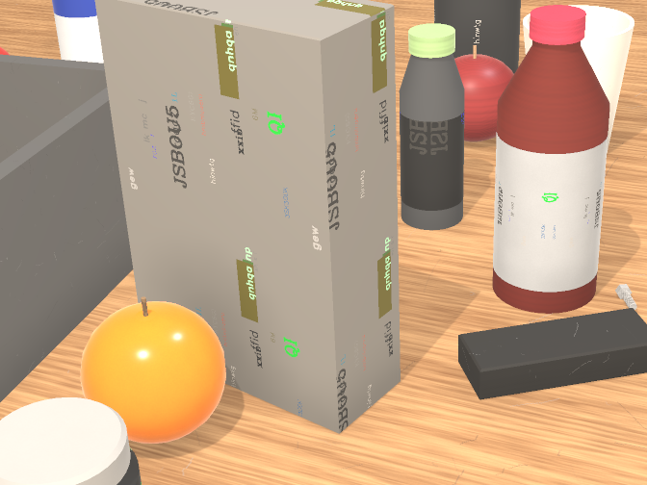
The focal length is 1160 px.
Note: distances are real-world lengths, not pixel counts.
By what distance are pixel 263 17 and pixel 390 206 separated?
117 millimetres

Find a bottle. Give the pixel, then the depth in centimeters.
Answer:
(550, 170), 65.1 centimeters

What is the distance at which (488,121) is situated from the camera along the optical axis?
887mm

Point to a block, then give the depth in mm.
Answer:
(558, 353), 624 mm

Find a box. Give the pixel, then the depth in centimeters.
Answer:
[266,186], 55.9 centimeters

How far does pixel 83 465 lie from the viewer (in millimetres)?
431

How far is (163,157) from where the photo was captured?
23.53 inches

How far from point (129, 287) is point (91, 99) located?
123 mm

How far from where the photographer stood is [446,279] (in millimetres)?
736

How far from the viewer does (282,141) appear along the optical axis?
540 millimetres

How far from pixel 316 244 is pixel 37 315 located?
0.199 metres

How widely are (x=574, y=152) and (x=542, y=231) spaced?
5.1 centimetres

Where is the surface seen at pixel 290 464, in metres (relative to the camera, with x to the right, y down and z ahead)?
(-0.017, 0.112, 0.583)

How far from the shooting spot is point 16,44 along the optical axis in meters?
1.192

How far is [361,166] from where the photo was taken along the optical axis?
1.812ft

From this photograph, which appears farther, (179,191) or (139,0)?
(179,191)

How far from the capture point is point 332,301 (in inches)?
22.18

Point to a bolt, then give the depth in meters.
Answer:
[626, 295], 0.698 meters

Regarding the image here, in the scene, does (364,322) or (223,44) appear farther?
(364,322)

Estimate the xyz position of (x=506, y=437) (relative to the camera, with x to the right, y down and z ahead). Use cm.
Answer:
(9.3, 9.9, 59.5)
